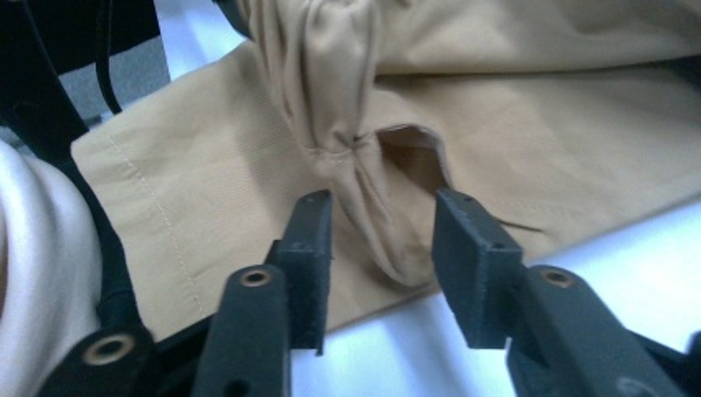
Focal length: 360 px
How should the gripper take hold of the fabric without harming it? Pinch a fold gently between the fingers and lift slowly so the fabric doesn't snag or tear.
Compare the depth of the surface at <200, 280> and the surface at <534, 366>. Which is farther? the surface at <200, 280>
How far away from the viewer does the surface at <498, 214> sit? about 120 millimeters
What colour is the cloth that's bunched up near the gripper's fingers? The cloth is tan.
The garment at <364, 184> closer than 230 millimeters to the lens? yes
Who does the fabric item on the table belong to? The photo can't tell that.
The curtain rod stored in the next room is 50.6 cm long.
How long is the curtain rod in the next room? The curtain rod is 50.6 cm long.
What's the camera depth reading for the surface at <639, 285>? about 121 millimeters
